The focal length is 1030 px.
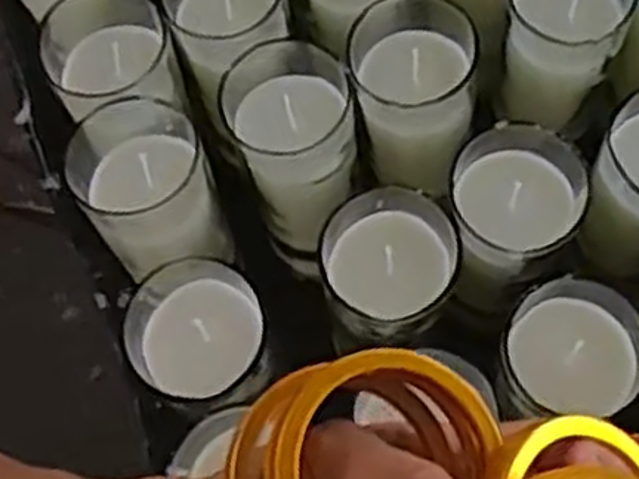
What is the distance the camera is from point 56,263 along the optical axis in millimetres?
1616

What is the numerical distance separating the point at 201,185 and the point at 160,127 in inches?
1.85

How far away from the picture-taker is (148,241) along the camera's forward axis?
566 mm

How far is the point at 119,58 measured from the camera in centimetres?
59.5

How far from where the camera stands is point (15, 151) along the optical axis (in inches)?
66.21

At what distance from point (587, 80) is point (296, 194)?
0.590 feet

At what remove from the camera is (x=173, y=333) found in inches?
21.17

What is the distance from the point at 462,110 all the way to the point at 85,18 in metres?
0.225

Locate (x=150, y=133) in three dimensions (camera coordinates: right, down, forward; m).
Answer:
(-0.095, -0.060, 0.583)

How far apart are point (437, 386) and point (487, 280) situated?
0.924 feet

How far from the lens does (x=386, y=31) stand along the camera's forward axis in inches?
22.85

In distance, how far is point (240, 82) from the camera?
57.8 centimetres

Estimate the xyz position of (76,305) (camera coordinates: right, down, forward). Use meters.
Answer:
(-0.370, 0.099, 1.598)

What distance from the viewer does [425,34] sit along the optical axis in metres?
0.582

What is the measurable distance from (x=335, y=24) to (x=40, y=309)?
114.6 centimetres

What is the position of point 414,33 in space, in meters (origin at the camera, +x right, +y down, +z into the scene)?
(0.055, -0.118, 0.582)

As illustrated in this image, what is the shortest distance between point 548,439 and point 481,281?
0.915 feet

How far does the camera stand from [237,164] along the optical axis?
710 millimetres
